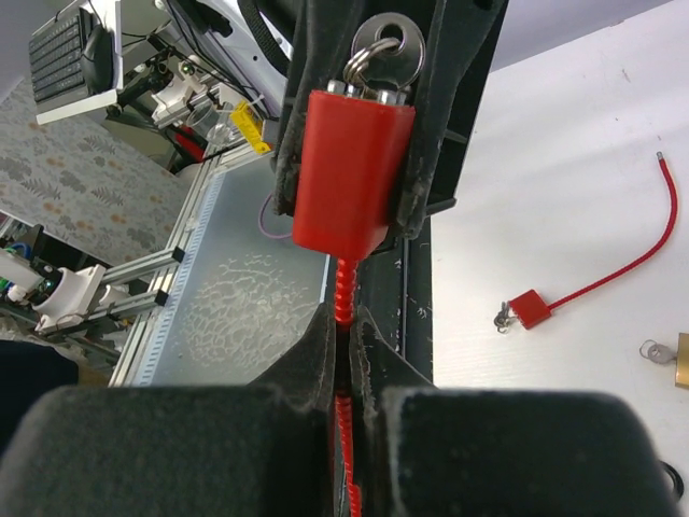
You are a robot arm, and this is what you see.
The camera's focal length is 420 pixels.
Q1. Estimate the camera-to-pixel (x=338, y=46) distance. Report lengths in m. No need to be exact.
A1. 0.11

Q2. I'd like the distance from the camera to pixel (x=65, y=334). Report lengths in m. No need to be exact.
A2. 0.99

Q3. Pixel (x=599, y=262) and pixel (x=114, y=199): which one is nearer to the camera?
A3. pixel (x=599, y=262)

